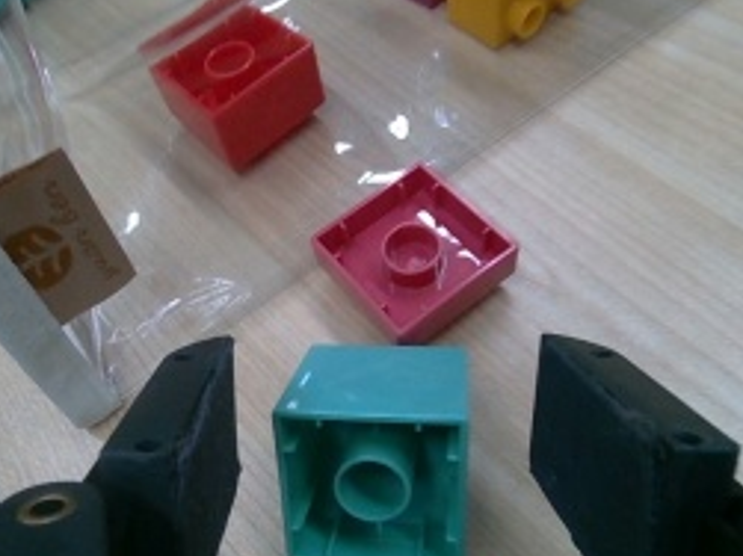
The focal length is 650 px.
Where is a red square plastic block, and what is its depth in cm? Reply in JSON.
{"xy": [238, 81], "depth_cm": 15.4}
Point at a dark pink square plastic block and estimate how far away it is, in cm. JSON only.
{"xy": [415, 249], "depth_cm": 14.0}
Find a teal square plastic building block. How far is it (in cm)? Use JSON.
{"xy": [377, 456], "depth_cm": 10.5}
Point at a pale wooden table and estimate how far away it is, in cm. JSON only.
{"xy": [741, 205], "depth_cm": 14.1}
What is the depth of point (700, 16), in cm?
16.7
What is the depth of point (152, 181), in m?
0.17
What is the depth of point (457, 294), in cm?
13.0
